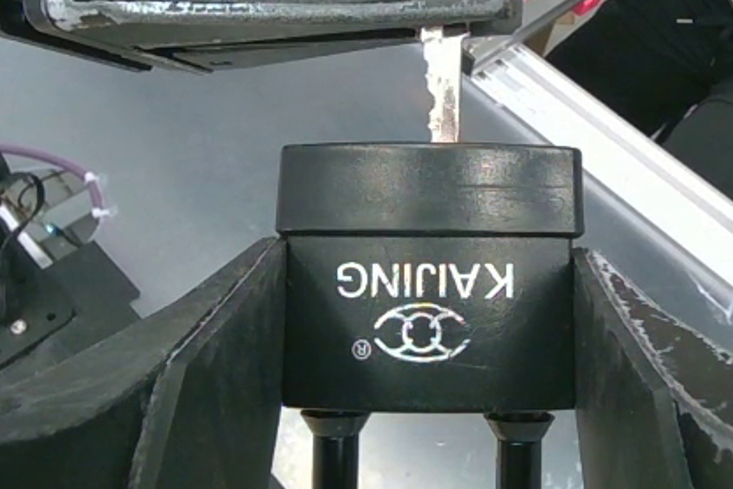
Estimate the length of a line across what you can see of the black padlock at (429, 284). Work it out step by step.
Physical size ≈ 4.6 cm
Edge pixels: (429, 145), (429, 410)
Size in the image = 410 - 145 = 265 px
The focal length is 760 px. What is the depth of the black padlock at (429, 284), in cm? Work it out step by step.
Depth = focal length · physical size / size in the image = 760 · 4.6 / 265 = 13.2 cm
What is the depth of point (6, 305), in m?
0.528
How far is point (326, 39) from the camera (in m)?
0.156
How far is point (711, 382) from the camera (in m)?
0.081
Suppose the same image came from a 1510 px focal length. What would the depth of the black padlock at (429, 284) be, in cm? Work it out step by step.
Depth = focal length · physical size / size in the image = 1510 · 4.6 / 265 = 26.2 cm
